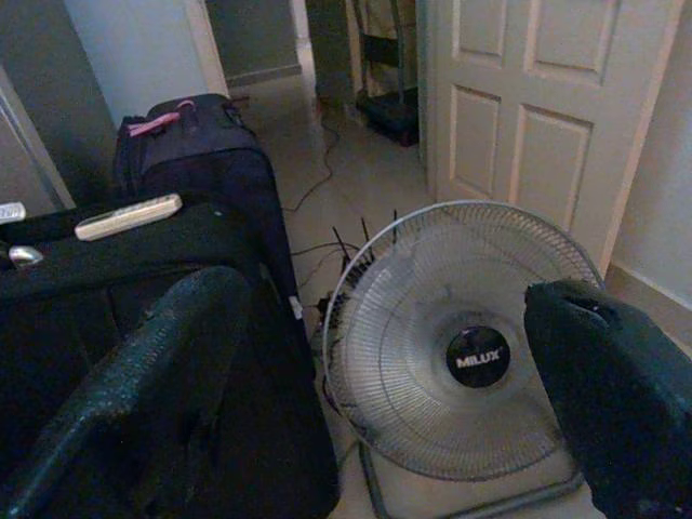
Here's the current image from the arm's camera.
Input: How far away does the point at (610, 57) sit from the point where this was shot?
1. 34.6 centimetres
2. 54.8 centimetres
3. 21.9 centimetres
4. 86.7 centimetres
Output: 4. 86.7 centimetres
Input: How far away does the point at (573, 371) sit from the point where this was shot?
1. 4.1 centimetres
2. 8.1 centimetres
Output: 2. 8.1 centimetres
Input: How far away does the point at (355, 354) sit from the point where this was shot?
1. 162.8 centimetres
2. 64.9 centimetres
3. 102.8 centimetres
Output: 2. 64.9 centimetres
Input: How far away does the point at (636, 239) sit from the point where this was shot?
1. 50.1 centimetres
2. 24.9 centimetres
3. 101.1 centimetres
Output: 3. 101.1 centimetres
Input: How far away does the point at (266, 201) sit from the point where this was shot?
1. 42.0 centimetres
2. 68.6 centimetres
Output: 2. 68.6 centimetres
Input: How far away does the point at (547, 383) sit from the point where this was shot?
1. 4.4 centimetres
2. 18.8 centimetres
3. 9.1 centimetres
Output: 3. 9.1 centimetres
